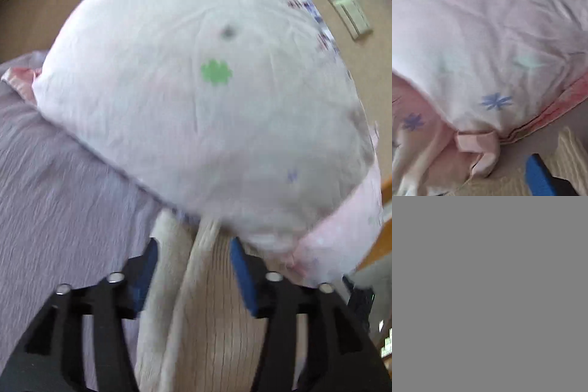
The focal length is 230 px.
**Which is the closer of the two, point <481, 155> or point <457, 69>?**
Point <457, 69>, I think.

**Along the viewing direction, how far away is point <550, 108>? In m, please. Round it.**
Close to 0.21 metres.

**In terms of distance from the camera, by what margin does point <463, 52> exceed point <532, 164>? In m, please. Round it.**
0.04 metres more distance.

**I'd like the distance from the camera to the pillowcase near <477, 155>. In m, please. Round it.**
It's 0.25 metres away.

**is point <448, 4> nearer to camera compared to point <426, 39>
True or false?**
true

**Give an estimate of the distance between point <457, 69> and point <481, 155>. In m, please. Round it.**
0.12 metres or so.

